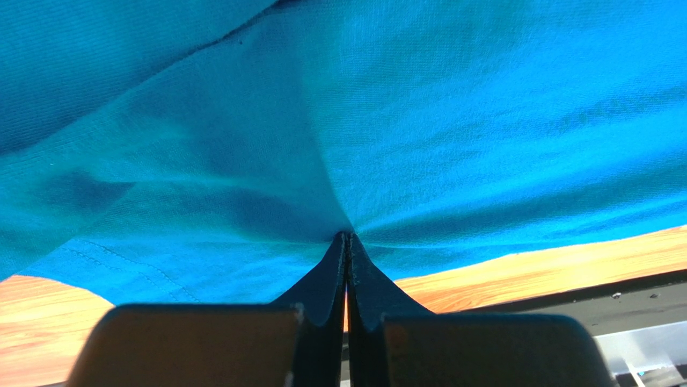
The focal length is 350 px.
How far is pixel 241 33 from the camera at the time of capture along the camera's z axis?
79 millimetres

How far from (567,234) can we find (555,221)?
0.02 metres

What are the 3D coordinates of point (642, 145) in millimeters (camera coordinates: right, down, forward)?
(104, -18, 122)

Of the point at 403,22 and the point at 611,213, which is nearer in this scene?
the point at 403,22

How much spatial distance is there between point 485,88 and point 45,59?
0.358 ft

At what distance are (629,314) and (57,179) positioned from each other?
0.41 metres

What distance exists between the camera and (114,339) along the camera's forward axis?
0.03 meters

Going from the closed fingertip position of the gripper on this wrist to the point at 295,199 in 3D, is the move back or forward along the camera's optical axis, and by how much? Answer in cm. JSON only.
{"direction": "back", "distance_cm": 2.2}

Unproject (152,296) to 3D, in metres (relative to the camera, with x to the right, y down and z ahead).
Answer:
(-0.097, 0.049, 0.171)

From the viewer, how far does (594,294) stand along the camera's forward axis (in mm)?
269

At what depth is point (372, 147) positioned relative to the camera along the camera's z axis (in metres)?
0.11

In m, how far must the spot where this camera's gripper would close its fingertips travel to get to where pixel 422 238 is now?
0.03

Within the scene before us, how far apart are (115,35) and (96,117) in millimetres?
24

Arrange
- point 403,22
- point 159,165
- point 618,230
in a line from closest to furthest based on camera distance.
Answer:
point 403,22 < point 159,165 < point 618,230

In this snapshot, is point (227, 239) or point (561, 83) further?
point (227, 239)

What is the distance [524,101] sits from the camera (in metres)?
0.10

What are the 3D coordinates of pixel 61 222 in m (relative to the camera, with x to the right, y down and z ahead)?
(-0.096, 0.008, 0.116)

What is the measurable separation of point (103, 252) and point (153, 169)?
6.3 cm

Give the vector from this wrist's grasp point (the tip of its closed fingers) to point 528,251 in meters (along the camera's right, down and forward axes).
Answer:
(0.091, 0.008, 0.024)

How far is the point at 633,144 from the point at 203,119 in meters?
0.14

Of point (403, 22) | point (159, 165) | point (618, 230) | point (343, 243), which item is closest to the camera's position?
point (403, 22)

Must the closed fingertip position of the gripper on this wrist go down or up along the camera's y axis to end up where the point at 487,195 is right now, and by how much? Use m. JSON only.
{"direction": "up", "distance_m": 0.020}

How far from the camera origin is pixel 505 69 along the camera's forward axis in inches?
3.67

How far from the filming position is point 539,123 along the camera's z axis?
11.0 centimetres

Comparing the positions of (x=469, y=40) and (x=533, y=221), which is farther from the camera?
(x=533, y=221)

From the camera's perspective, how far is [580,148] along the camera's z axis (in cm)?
12.0

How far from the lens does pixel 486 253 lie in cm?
17.0
